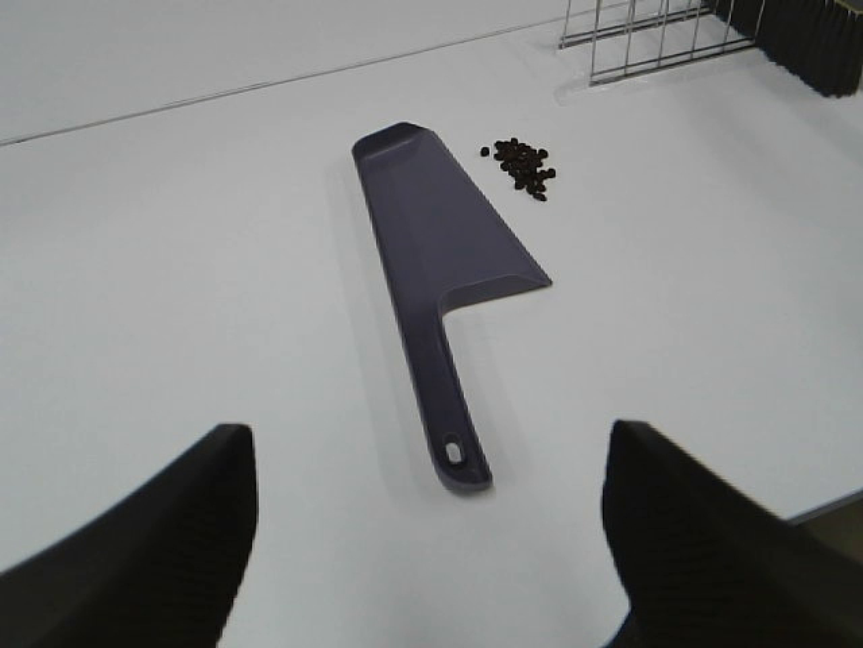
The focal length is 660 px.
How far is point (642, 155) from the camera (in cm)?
57.4
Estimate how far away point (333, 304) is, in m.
0.490
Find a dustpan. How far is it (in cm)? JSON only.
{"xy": [438, 258], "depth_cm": 50.7}
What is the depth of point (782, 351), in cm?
43.5
